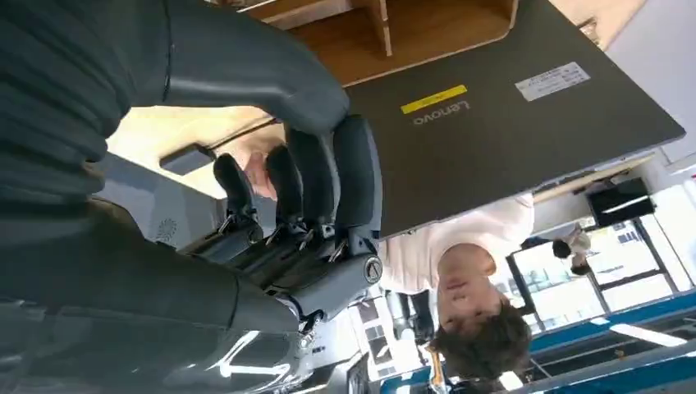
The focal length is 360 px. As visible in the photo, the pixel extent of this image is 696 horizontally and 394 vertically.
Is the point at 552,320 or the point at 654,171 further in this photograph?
the point at 552,320

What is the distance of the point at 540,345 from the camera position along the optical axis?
5330 millimetres

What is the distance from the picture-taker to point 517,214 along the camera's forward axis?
866mm

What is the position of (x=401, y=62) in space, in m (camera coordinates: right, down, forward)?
(0.040, -0.104, 0.270)

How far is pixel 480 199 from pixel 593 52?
215 mm

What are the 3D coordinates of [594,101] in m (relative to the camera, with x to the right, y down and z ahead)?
(0.242, -0.097, 0.347)

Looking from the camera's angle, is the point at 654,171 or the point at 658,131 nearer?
the point at 658,131

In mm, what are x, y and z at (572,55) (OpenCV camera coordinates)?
(242, -156, 381)

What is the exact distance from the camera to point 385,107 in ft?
1.384

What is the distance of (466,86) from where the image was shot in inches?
15.81

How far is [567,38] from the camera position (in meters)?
0.393

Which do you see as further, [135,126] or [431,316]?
[431,316]

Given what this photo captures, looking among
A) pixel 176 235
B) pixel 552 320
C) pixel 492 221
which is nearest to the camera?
pixel 492 221

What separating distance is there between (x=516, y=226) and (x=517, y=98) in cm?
56.9

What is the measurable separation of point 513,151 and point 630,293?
6282 millimetres

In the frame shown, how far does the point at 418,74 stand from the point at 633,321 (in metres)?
6.305

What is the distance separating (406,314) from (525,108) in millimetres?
1863

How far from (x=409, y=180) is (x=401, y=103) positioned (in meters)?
0.110

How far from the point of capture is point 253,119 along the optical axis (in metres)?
0.533

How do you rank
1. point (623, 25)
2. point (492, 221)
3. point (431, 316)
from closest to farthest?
point (623, 25) → point (492, 221) → point (431, 316)

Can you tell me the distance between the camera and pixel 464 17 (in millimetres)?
278

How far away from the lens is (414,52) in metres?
0.272

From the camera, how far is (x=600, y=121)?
0.334 metres
